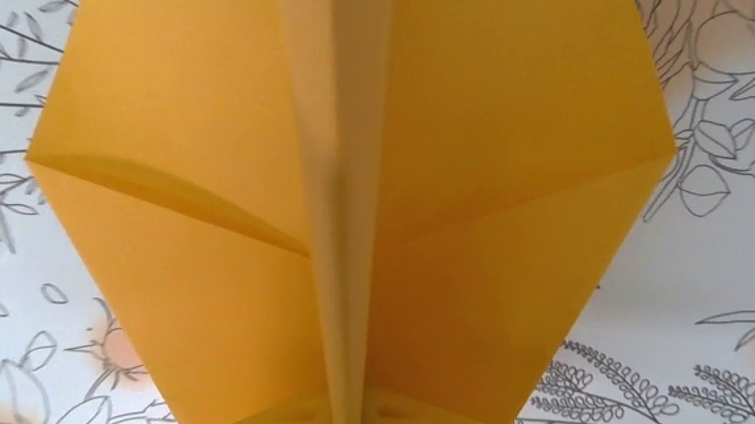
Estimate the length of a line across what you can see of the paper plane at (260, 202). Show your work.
Physical span ~ 10.1 cm
Edge pixels: (51, 202), (643, 202)
Apparent span = 643 - 51 = 592 px
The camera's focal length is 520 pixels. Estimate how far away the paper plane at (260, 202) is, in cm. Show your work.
Distance = focal length * physical span / apparent span = 520 * 10.1 / 592 = 8.9 cm
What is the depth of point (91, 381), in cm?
11.6
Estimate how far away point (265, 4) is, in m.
0.078
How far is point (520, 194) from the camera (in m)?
0.084
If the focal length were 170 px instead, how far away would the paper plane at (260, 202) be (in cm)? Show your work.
Distance = focal length * physical span / apparent span = 170 * 10.1 / 592 = 2.9 cm
